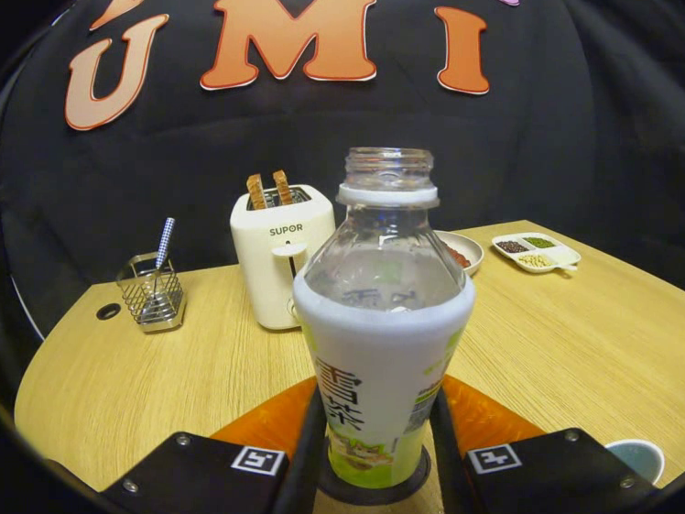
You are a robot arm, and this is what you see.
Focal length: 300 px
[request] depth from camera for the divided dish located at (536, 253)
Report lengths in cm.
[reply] About 50.6 centimeters.
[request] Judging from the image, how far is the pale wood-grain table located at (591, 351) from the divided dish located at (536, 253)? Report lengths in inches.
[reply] About 11.9 inches.
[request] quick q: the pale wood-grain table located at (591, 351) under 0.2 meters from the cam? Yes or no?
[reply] No.
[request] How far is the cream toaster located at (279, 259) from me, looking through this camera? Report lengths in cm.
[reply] About 32.7 centimeters.
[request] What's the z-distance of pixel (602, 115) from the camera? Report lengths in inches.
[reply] About 28.2 inches.
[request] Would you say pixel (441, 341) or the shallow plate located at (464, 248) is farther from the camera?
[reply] The shallow plate located at (464, 248).
